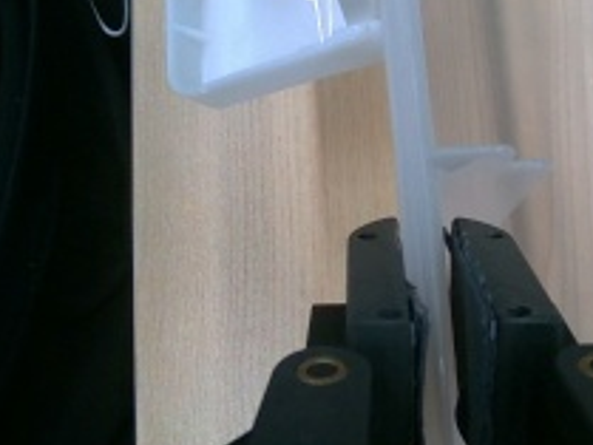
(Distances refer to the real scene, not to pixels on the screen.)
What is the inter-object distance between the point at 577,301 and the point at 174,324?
0.120 metres

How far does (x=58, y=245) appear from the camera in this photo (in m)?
0.231

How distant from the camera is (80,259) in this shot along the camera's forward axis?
23.8 cm

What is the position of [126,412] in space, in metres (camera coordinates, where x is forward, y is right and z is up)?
(0.252, -0.066, -0.075)

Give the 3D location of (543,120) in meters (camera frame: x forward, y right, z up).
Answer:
(0.182, 0.076, 0.031)

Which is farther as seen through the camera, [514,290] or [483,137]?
[483,137]

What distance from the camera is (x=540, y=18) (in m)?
0.187

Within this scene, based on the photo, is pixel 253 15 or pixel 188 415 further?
pixel 188 415

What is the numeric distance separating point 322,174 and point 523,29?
0.258 ft

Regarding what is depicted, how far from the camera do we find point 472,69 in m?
0.188

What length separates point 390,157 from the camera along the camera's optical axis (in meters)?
0.186

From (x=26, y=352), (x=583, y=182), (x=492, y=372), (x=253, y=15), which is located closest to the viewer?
(x=492, y=372)

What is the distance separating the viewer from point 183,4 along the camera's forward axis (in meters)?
0.131

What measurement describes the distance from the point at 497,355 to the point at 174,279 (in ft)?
0.460

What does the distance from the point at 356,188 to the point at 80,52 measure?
0.472 ft

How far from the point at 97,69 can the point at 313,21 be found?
0.580 feet

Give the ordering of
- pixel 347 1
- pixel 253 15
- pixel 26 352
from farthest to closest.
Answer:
pixel 26 352 → pixel 253 15 → pixel 347 1

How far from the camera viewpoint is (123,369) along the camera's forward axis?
251 millimetres

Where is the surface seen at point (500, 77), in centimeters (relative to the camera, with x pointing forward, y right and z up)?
(18.6, 6.4, 4.5)

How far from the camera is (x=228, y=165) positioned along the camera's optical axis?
0.645ft

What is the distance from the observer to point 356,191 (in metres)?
0.188

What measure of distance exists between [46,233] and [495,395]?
0.196 metres

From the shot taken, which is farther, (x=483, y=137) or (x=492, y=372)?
(x=483, y=137)
